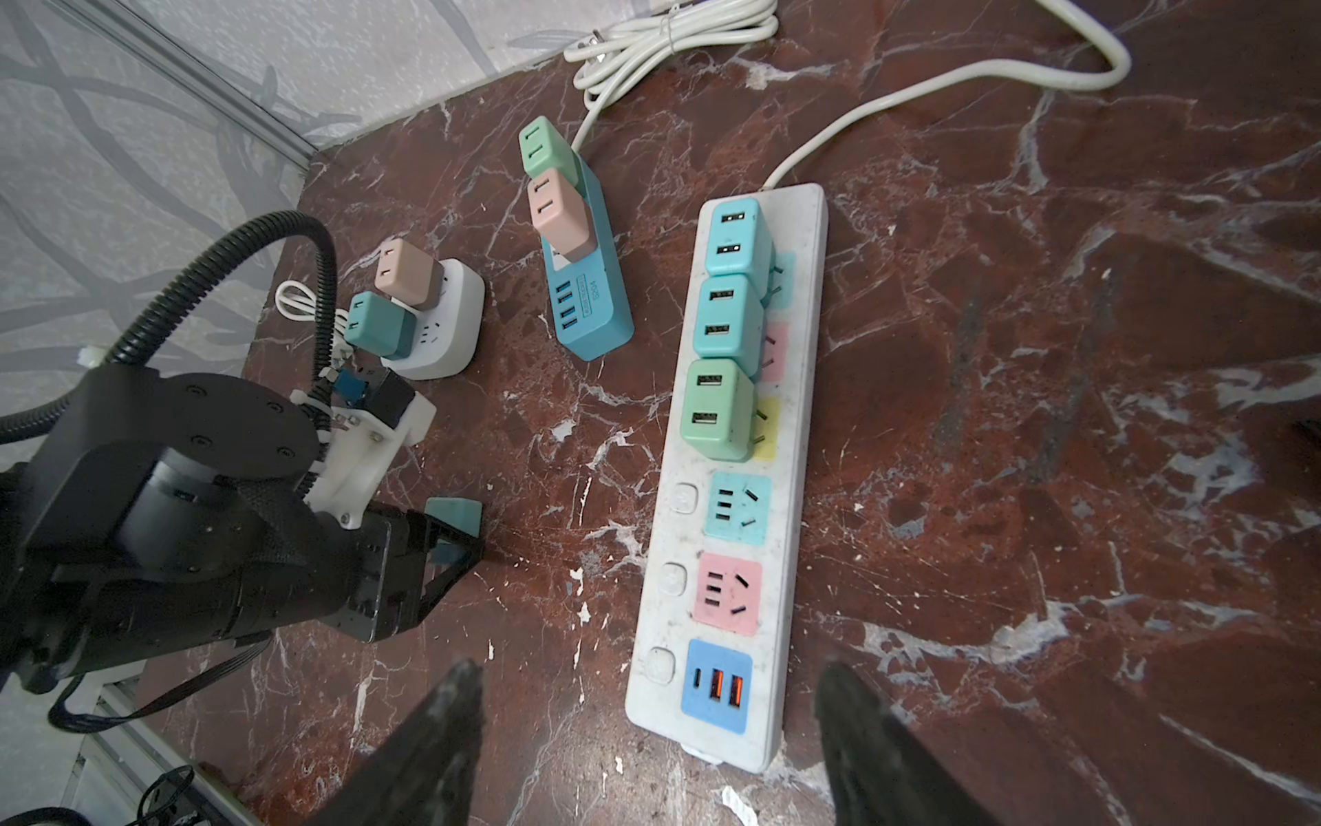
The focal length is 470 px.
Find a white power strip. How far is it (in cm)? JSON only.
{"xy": [779, 535], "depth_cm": 24.0}
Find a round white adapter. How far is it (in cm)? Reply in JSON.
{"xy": [458, 322], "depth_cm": 40.6}
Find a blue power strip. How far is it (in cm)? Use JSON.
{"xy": [594, 307], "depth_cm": 33.5}
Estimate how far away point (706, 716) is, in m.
0.234
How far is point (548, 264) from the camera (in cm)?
36.8
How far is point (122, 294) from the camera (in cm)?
58.6
